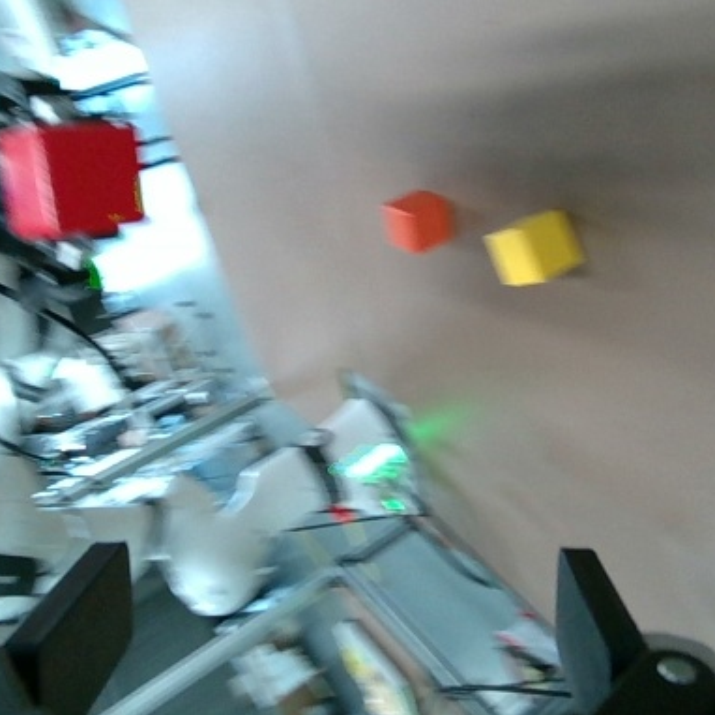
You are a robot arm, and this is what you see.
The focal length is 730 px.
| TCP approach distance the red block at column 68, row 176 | 13.2 centimetres |
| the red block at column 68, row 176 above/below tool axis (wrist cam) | 9.4 centimetres up |
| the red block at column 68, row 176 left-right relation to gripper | left |
